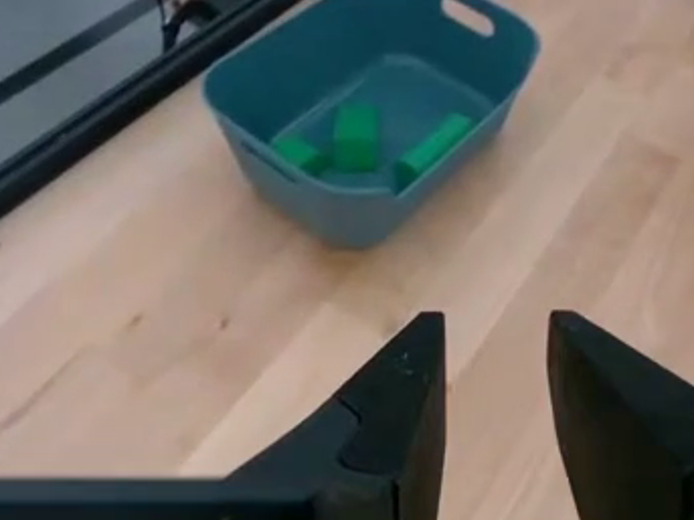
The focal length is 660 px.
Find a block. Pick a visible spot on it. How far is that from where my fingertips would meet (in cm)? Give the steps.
Where the fingertips would meet: at (505, 347), depth ~ 11.0 cm
Block: at (446, 136), depth ~ 44.4 cm
Forward = object depth - fingertip depth = 44.4 - 11.0 = 33.4 cm
Right of the fingertips ~ -0.9 cm
Down from the fingertips ~ -8.4 cm
Total distance = sqrt(forward**2 + right**2 + down**2) = sqrt(33.4**2 + (-0.9)**2 + (-8.4)**2) = 34.5 cm
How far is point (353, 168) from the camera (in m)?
0.455
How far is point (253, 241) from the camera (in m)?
0.421
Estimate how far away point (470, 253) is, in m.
0.428
